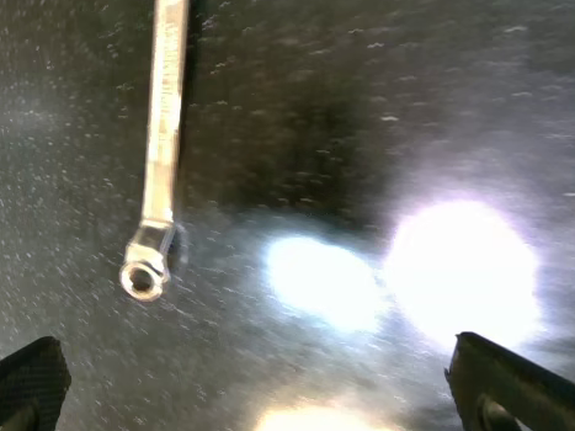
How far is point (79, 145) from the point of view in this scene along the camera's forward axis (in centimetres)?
17.0

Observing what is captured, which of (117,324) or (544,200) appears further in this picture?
(117,324)

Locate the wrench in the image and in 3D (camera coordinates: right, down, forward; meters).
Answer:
(160, 128), at (-0.052, -0.035, 0.158)

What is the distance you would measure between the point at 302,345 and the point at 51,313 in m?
0.125

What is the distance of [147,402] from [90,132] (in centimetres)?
13.4

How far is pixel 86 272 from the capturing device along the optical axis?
0.182m

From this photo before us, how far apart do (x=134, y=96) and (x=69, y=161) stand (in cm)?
4.4

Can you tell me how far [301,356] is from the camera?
0.180m

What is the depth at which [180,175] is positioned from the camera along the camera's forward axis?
168 mm

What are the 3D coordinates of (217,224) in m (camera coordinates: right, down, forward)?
(-0.031, 0.004, 0.171)

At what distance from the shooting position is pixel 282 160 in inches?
6.44

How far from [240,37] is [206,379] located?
0.503 feet

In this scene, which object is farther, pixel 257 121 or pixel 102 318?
pixel 102 318

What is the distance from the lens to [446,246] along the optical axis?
16.5 centimetres

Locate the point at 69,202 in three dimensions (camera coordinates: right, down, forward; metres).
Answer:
(-0.101, -0.006, 0.175)

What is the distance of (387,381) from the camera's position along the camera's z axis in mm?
179

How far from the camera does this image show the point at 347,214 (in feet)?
0.543

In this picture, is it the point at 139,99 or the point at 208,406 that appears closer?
the point at 139,99
